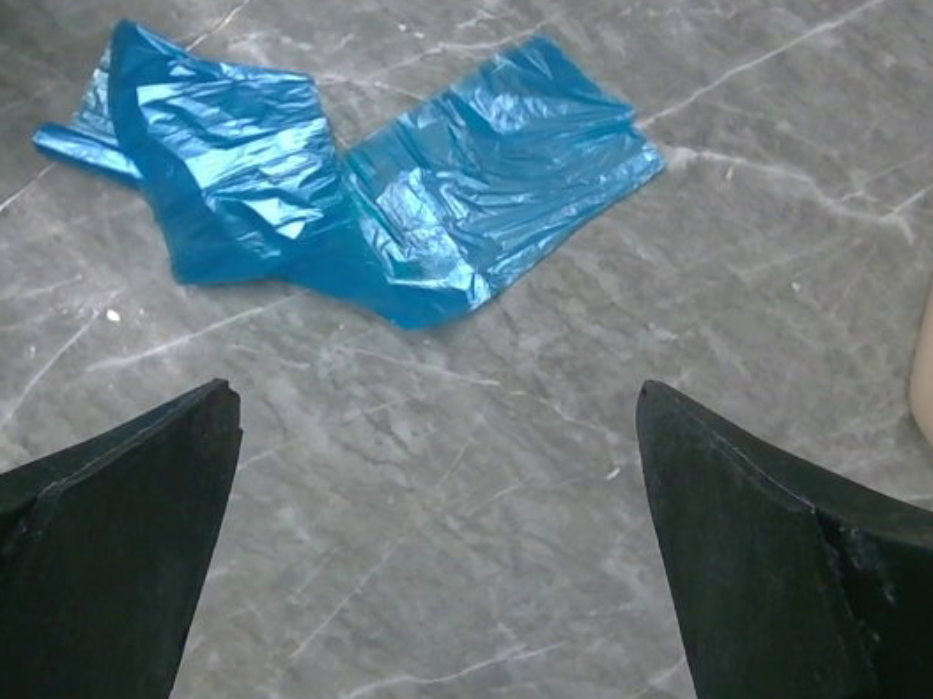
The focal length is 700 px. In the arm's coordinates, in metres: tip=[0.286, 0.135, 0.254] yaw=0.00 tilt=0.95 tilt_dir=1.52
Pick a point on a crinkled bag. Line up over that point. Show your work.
Crinkled bag: at (409, 227)
Spot straight below the gripper: (424, 375)
Error right in the picture ≈ -0.009 m
Error up in the picture ≈ 0.083 m
Picture right, in the arm's axes = (cos(yaw), sin(yaw)) = (cos(0.00), sin(0.00)) = (1.000, 0.000)
Picture up, in the arm's axes = (-sin(yaw), cos(yaw)) = (0.000, 1.000)
Move = error right * picture right + error up * picture up = -0.009 * (1.000, 0.000) + 0.083 * (0.000, 1.000) = (-0.009, 0.083) m
Goal = tip + move = (0.286, 0.135) + (-0.009, 0.083) = (0.277, 0.218) m
Length of the move = sqrt((-0.009)^2 + 0.083^2) = 0.083 m
Lined up before the move (within 0.02 m)? 0.083 >= 0.02, so no
